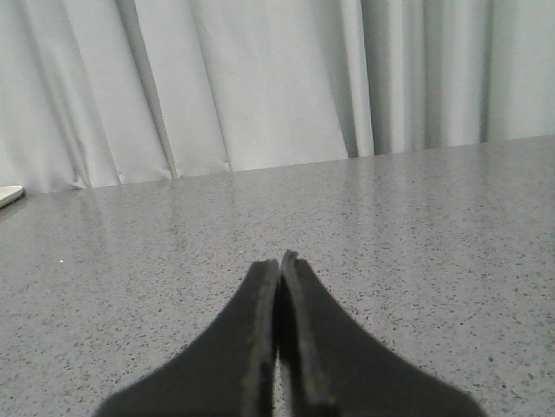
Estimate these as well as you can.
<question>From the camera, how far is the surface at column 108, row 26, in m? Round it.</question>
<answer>Approximately 0.62 metres.</answer>
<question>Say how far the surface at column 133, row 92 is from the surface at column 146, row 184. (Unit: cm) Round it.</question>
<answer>Approximately 14 centimetres.</answer>
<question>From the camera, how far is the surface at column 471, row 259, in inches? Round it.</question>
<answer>Approximately 13 inches.</answer>
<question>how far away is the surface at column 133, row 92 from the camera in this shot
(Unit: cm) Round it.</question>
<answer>Approximately 65 centimetres.</answer>
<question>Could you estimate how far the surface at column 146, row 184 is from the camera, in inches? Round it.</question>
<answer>Approximately 27 inches.</answer>
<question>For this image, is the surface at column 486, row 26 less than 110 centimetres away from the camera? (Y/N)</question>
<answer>Y.</answer>
